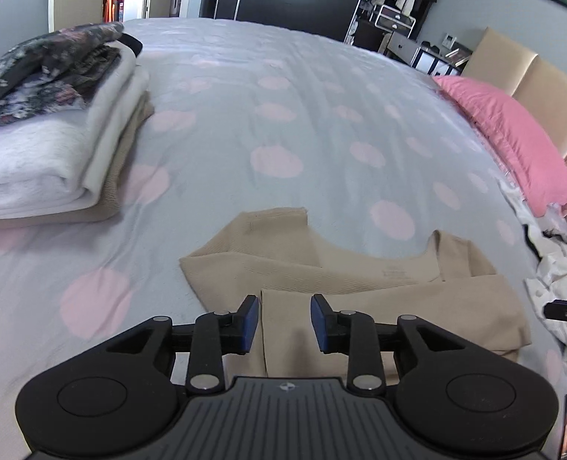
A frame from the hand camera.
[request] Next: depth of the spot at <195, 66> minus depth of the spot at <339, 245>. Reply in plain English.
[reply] Approximately 238 mm.
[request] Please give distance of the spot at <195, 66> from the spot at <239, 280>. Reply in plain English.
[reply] Roughly 559 mm.
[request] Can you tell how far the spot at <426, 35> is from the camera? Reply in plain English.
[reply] It's about 1641 mm away.
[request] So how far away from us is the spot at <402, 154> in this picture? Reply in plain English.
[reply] Approximately 491 mm.
